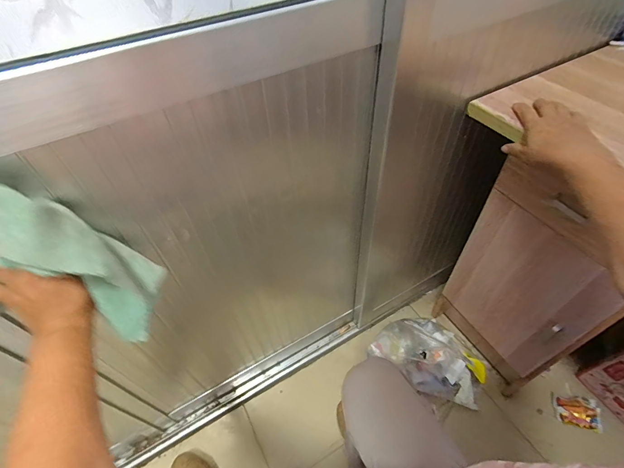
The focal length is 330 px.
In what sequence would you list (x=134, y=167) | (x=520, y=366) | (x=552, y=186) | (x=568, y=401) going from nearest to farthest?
(x=134, y=167), (x=552, y=186), (x=520, y=366), (x=568, y=401)

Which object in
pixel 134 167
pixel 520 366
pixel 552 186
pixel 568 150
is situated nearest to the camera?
pixel 134 167

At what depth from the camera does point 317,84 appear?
1.443 ft

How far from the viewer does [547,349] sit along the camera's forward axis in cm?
68.5

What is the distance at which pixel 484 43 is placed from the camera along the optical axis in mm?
495

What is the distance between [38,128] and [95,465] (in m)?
0.527

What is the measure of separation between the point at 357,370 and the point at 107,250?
417 mm

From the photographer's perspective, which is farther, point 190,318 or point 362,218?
point 362,218

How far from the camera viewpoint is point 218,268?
1.875ft

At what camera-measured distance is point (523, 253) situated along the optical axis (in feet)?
2.164

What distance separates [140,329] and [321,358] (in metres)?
0.661

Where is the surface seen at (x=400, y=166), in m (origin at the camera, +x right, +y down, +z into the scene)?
(0.176, -0.134, 0.665)

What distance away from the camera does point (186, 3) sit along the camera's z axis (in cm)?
31.5

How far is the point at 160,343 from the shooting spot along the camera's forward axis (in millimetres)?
642

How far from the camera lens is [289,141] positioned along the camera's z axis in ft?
1.605

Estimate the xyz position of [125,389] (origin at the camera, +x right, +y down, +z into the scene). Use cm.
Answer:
(-37.7, 31.4, 67.5)

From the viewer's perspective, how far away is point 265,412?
3.028ft

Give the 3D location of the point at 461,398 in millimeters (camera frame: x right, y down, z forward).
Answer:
(396, 437, 886)

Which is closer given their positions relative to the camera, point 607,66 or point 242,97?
point 242,97

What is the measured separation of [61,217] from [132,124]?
123mm

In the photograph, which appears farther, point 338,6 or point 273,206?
point 273,206

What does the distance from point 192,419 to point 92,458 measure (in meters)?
0.713

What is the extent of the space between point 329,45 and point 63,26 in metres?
0.344
